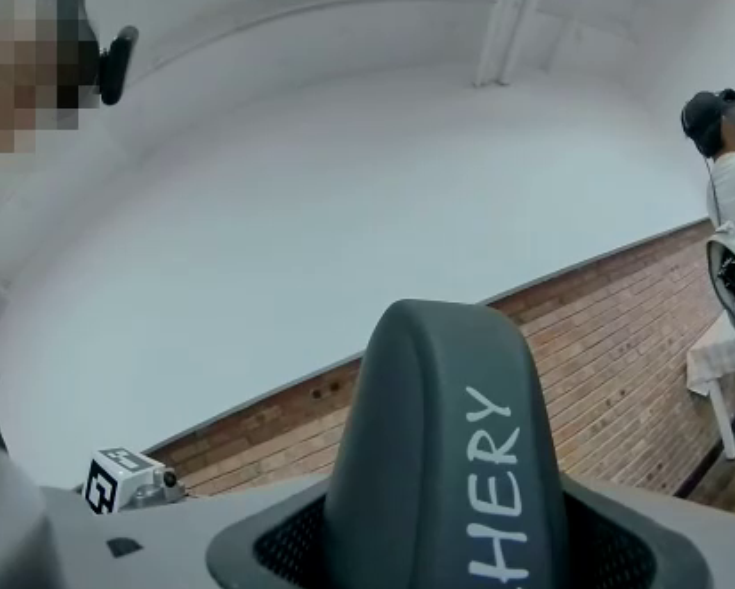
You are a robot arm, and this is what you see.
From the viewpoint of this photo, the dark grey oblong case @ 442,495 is 5.2 centimeters away.
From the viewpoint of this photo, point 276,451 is 95.2 centimeters away.
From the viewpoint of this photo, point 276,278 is 107.7 centimeters away.
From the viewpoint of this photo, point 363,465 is 7.1 centimeters away.
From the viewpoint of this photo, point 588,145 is 127.0 centimeters away.
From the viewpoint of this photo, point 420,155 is 126.7 centimeters away.
